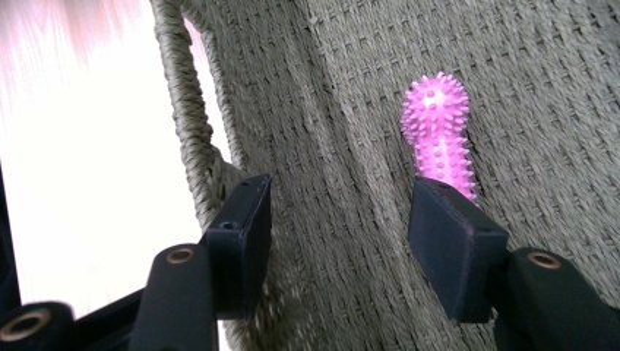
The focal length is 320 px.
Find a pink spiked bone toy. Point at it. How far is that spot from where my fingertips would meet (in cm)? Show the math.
Where the fingertips would meet: pixel (334, 193), depth ≈ 11.2 cm
Pink spiked bone toy: pixel (436, 106), depth ≈ 15.9 cm
Forward = object depth − fingertip depth = 15.9 − 11.2 = 4.7 cm
Right of the fingertips ≈ 5.5 cm
Down from the fingertips ≈ -4.1 cm
Distance = √(forward² + right² + down²) = √(4.7² + 5.5² + (-4.1)²) = 8.3 cm
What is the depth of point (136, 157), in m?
0.255
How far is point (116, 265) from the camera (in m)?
0.245
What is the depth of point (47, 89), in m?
0.284
